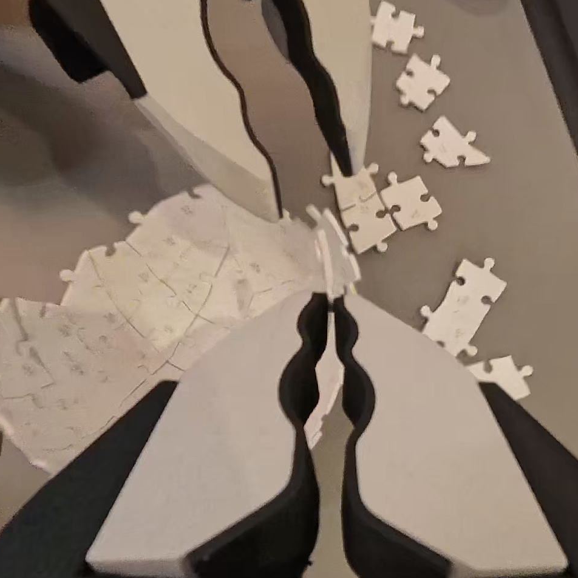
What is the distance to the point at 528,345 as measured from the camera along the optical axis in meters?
0.261

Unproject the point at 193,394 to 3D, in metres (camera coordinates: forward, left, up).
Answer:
(0.091, 0.017, -0.020)

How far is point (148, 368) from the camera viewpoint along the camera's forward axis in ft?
0.776

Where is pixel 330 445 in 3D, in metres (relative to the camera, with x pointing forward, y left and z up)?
(0.247, -0.023, -0.083)

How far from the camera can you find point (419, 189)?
0.289 metres

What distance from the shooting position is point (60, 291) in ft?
0.904

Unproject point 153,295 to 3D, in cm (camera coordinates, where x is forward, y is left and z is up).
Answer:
(24.6, 6.3, -0.5)

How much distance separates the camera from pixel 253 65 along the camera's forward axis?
0.320 m

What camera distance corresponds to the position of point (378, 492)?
0.069m

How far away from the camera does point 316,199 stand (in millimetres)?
291

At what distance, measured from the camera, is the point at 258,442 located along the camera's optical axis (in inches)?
3.11

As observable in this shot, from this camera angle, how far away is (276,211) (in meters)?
0.170
